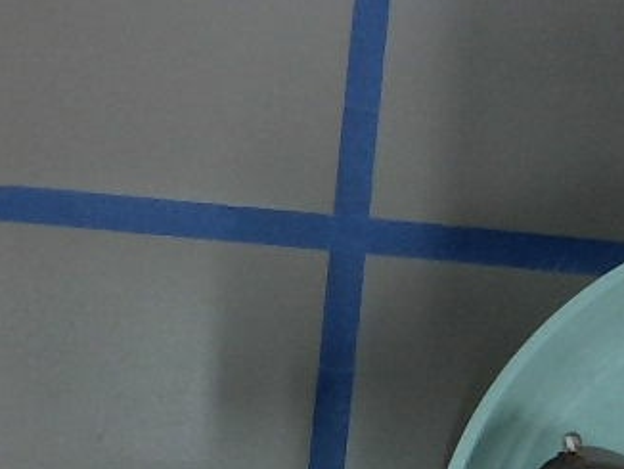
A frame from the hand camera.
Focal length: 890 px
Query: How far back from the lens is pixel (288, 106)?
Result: approx. 9.6 in
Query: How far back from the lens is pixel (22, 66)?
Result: approx. 9.8 in
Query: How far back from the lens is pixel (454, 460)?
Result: approx. 8.2 in
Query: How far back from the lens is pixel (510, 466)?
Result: approx. 8.9 in
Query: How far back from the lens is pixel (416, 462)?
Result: approx. 9.3 in
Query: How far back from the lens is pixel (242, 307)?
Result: approx. 9.5 in
